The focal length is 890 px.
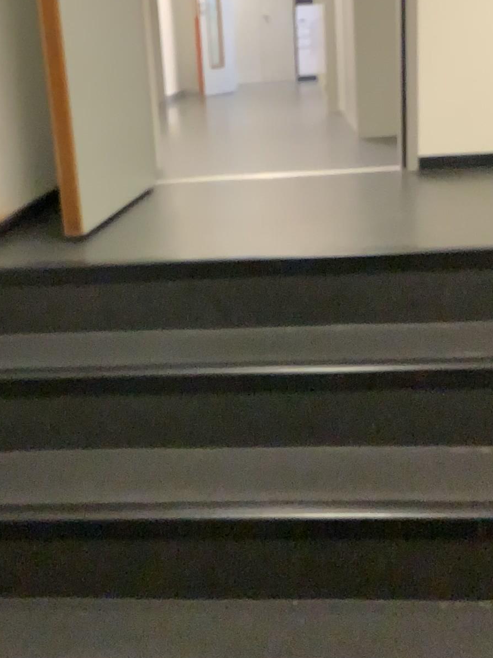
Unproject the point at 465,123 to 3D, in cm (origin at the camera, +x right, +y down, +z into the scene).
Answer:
(75, -71, 307)

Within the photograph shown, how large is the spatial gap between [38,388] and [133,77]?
50.5 inches

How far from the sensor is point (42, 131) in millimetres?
2821

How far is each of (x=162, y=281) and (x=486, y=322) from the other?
717mm

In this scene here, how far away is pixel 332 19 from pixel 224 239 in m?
2.64

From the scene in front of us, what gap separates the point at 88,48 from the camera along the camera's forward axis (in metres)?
2.42

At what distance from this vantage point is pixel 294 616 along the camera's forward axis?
157cm

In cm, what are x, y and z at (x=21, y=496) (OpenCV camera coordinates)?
(-43, 32, 171)

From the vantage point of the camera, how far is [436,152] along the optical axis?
10.2 ft

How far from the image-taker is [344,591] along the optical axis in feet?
5.28

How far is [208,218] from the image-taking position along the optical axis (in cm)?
253

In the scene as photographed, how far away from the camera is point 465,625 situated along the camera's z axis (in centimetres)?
154

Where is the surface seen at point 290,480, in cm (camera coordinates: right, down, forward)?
(8, 28, 171)

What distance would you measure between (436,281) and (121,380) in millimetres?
731

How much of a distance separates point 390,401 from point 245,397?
289 mm

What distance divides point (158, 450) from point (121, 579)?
28 centimetres

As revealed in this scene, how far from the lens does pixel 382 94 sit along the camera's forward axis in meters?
4.28

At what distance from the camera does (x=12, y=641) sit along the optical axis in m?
1.55

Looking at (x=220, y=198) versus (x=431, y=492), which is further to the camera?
(x=220, y=198)
